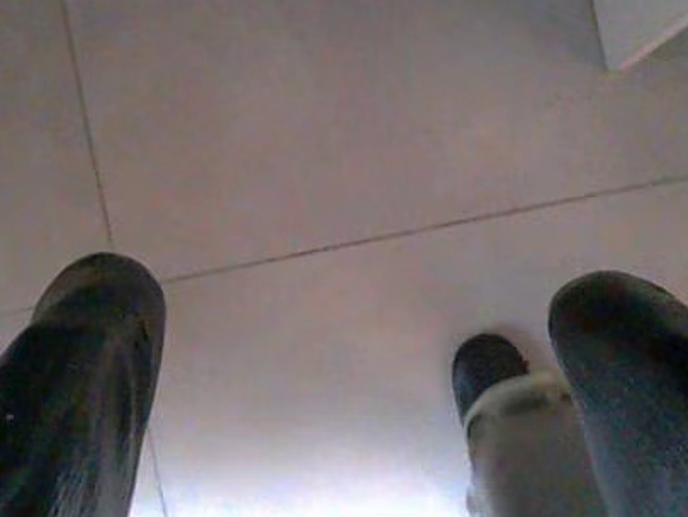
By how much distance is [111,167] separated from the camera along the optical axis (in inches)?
25.93

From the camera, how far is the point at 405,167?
631 millimetres

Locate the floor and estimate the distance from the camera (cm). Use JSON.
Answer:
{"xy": [330, 99], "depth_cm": 63.5}

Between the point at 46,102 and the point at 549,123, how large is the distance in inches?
18.80

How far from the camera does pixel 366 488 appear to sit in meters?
0.645

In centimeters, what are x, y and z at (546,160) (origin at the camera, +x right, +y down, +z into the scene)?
(18.0, -8.7, 62.2)

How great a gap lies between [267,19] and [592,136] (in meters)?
0.314

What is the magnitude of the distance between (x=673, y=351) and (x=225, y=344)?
0.598 m

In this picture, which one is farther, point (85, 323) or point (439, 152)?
point (439, 152)

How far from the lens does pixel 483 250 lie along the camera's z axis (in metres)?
0.628

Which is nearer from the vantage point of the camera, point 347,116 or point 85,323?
point 85,323

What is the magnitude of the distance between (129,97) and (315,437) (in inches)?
14.52

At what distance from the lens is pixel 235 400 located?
65.3cm

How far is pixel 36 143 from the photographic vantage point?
2.183 ft

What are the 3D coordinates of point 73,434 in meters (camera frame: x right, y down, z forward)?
(-0.026, 0.017, 0.065)

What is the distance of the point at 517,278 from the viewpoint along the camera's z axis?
2.056 ft

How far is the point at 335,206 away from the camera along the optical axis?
2.091 feet
